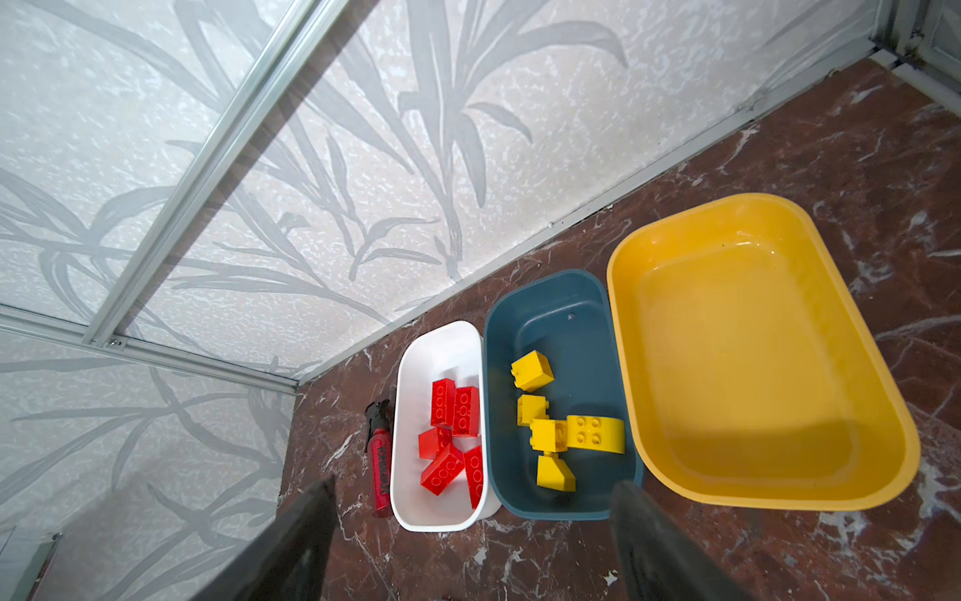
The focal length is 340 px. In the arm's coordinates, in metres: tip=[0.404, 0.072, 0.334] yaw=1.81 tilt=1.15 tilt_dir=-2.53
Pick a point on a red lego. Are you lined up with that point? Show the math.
Red lego: at (445, 466)
Going straight down, the gripper lands at: (687, 512)
Gap right in the picture: about -0.271 m
Gap up in the picture: about 0.058 m
Picture right, in the arm's axes = (cos(yaw), sin(yaw)) = (cos(1.81), sin(1.81)) = (-0.237, 0.972)
Picture up, in the arm's axes = (-sin(yaw), cos(yaw)) = (-0.972, -0.237)
Move = gap right * picture right + gap up * picture up = -0.271 * (-0.237, 0.972) + 0.058 * (-0.972, -0.237) = (0.008, -0.277) m
Target = tip + move = (0.404, 0.072) + (0.008, -0.277) = (0.412, -0.205) m
Length of the move = sqrt(0.008^2 + (-0.277)^2) = 0.277 m
Lined up (within 0.02 m)? 0.277 >= 0.02, so no
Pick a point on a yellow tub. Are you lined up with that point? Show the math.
Yellow tub: at (769, 411)
Going straight down, the gripper lands at: (687, 512)
Gap right in the picture: about 0.086 m
Gap up in the picture: about 0.070 m
Picture right, in the arm's axes = (cos(yaw), sin(yaw)) = (cos(1.81), sin(1.81)) = (-0.237, 0.972)
Picture up, in the arm's axes = (-sin(yaw), cos(yaw)) = (-0.972, -0.237)
Move = gap right * picture right + gap up * picture up = 0.086 * (-0.237, 0.972) + 0.070 * (-0.972, -0.237) = (-0.088, 0.067) m
Target = tip + move = (0.404, 0.072) + (-0.088, 0.067) = (0.316, 0.139) m
Length of the move = sqrt((-0.088)^2 + 0.067^2) = 0.111 m
Lined up (within 0.02 m)? 0.111 >= 0.02, so no
